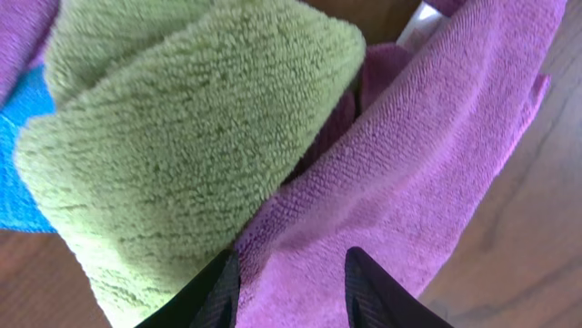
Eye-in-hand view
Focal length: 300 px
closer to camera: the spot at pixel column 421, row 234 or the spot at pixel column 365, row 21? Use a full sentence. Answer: The spot at pixel column 421, row 234 and the spot at pixel column 365, row 21 differ in depth, and the closer of them is the spot at pixel column 421, row 234.
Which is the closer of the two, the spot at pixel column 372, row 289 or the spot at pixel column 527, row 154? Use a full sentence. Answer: Out of the spot at pixel column 372, row 289 and the spot at pixel column 527, row 154, closest to the camera is the spot at pixel column 372, row 289.
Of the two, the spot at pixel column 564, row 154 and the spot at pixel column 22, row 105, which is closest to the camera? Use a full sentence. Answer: Between the spot at pixel column 564, row 154 and the spot at pixel column 22, row 105, the one more in the foreground is the spot at pixel column 22, row 105.
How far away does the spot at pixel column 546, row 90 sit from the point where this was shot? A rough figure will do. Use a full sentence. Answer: The camera is separated from the spot at pixel column 546, row 90 by 17 cm.
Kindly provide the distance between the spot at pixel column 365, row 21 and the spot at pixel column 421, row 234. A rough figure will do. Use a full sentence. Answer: As the crow flies, the spot at pixel column 365, row 21 to the spot at pixel column 421, row 234 is 12 cm.
